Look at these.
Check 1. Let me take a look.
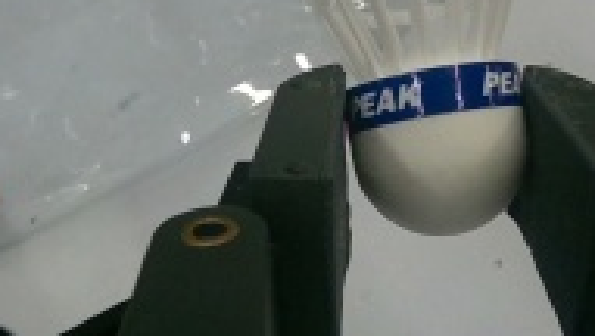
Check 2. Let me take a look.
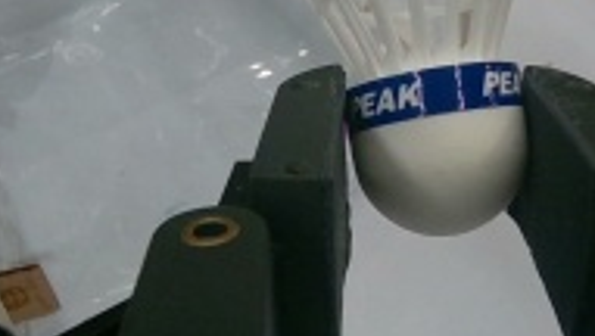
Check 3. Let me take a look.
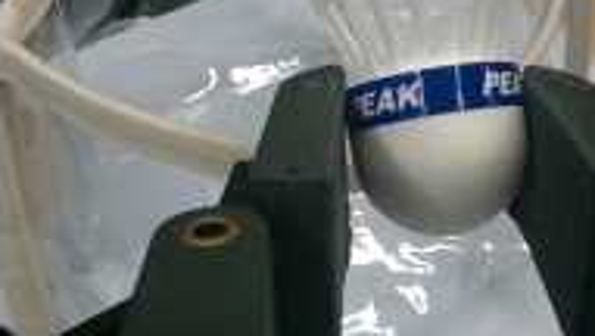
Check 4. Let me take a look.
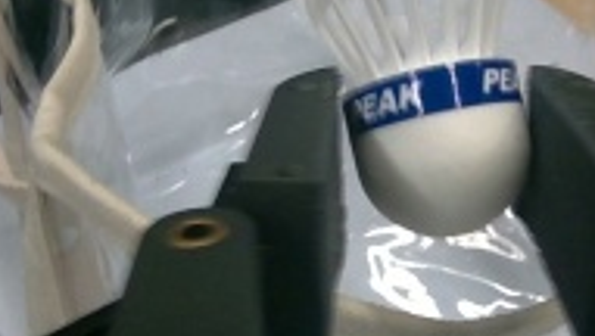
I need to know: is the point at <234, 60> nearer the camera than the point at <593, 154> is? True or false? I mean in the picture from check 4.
false
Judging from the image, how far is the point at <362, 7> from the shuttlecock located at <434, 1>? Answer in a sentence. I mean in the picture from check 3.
The straight-line distance between the point at <362, 7> and the shuttlecock located at <434, 1> is 1 cm.
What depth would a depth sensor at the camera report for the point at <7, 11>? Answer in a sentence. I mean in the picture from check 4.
Measured from the camera, the point at <7, 11> is 26 cm away.
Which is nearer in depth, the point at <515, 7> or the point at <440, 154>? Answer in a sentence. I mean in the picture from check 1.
Of the point at <440, 154> and the point at <515, 7>, the one nearer the lens is the point at <440, 154>.
